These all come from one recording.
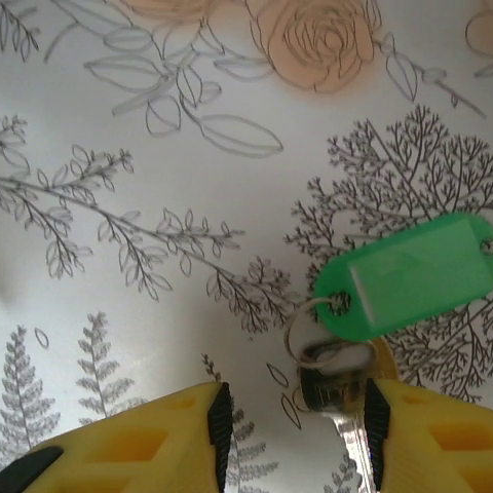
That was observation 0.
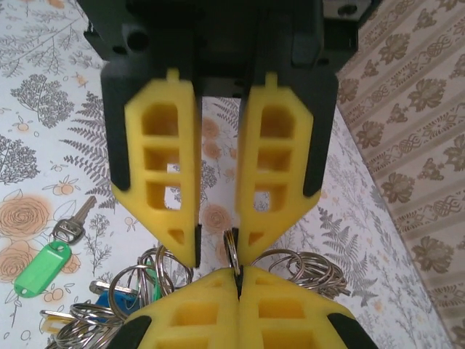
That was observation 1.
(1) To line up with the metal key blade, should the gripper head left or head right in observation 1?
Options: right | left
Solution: left
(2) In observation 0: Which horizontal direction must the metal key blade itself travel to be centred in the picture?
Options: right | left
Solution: left
